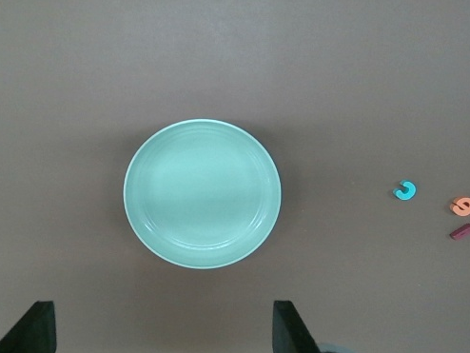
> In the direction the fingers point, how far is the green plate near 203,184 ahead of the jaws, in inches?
12.5 in
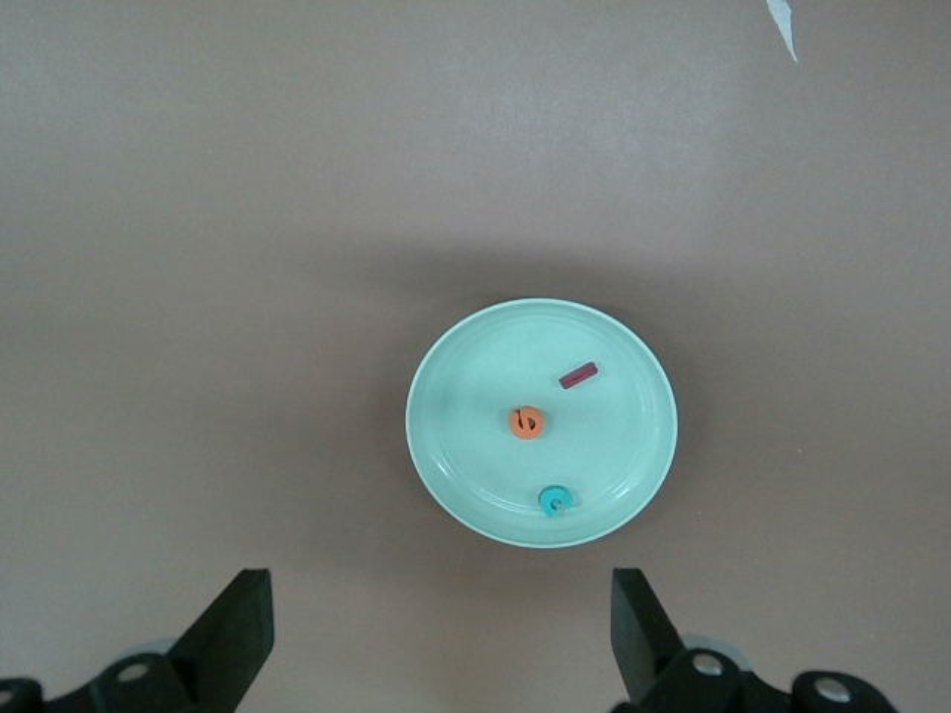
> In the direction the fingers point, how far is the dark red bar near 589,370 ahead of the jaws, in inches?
10.2 in
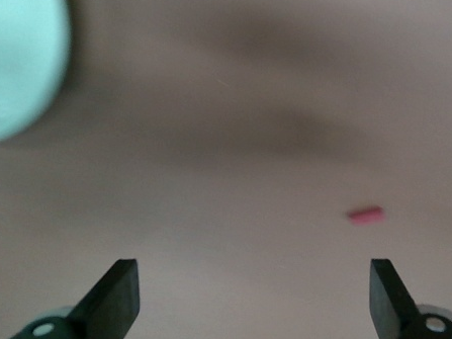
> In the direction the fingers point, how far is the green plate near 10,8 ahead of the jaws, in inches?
3.8 in
